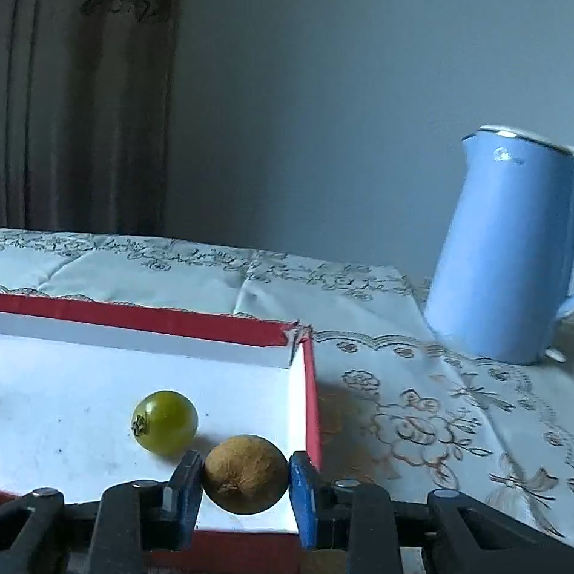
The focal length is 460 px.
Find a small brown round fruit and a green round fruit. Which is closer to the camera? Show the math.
Small brown round fruit: pixel (247, 474), depth ≈ 12.7 cm
Green round fruit: pixel (163, 419), depth ≈ 22.6 cm
Comparison: 12.7 < 22.6
Closer to the camera: small brown round fruit
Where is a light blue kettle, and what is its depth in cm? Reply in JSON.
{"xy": [499, 296], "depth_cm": 38.7}
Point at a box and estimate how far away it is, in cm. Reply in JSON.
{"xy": [38, 389], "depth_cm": 27.5}
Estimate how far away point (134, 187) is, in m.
1.237
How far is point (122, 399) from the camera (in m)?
0.278
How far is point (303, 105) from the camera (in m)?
1.018
